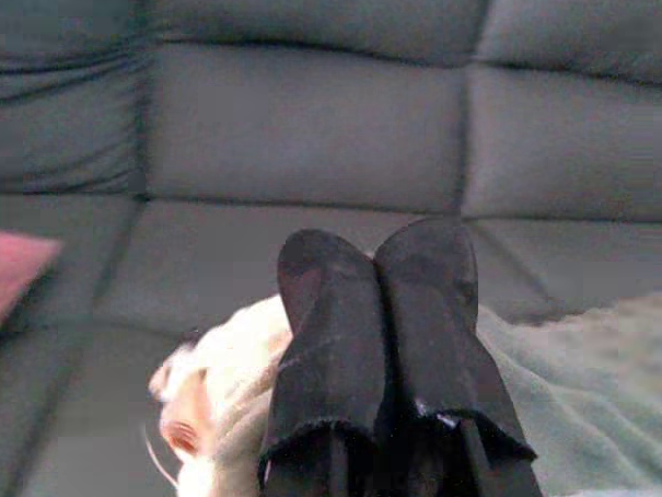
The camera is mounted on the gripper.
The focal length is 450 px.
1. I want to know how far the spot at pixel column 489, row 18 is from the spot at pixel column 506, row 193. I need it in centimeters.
29.9 cm
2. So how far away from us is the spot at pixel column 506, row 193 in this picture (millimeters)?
786 mm
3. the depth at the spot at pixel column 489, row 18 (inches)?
29.2 in
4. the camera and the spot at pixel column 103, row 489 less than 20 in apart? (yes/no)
yes
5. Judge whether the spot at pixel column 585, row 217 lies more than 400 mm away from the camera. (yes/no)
yes
